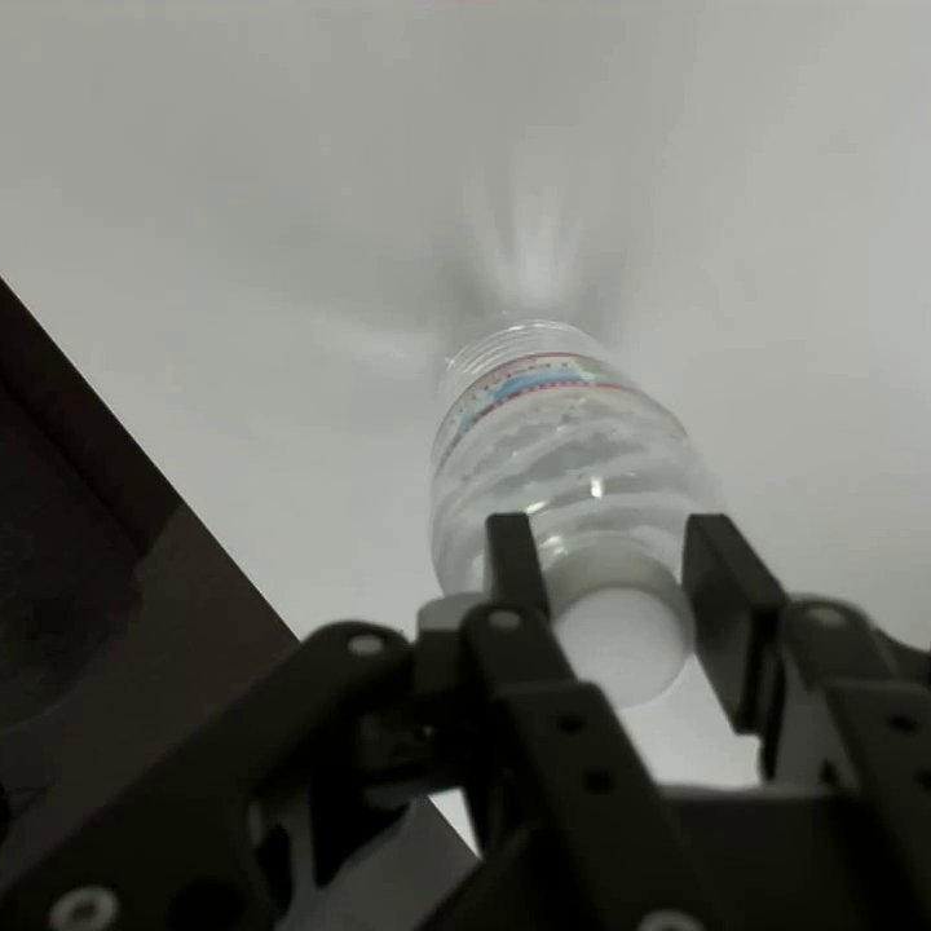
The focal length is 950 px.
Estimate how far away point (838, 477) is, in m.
0.36
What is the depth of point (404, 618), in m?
0.39
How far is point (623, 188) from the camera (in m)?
0.32
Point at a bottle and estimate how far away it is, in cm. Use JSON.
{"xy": [564, 448], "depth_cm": 19.2}
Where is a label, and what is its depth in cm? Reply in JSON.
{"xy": [552, 370], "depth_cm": 22.0}
